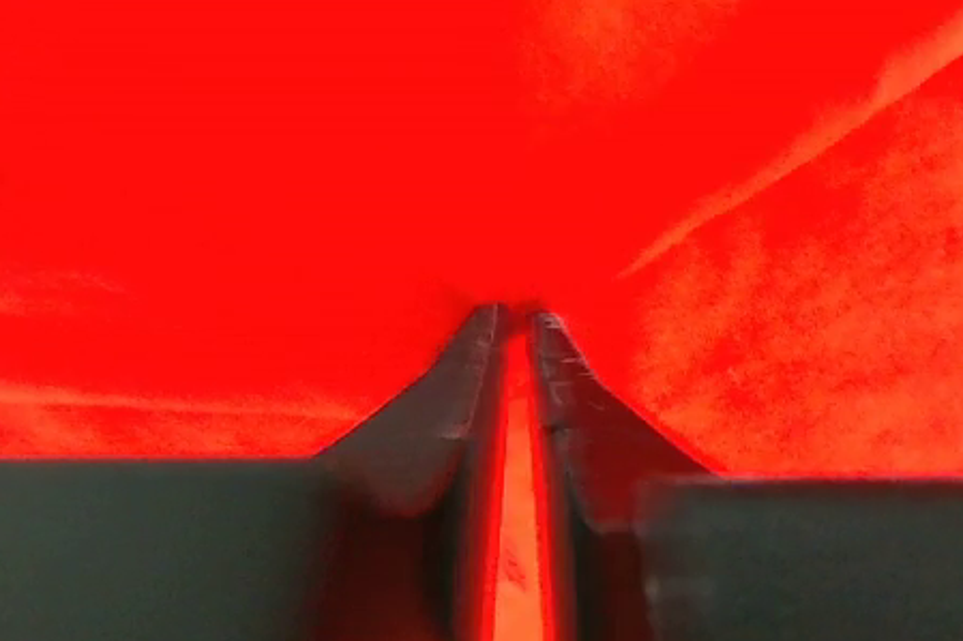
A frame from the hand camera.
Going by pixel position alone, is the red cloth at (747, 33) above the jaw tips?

Yes.

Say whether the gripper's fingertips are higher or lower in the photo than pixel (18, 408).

In the photo, the gripper's fingertips appear higher than pixel (18, 408).

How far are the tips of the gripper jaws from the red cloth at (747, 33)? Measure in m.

That's about 0.06 meters.

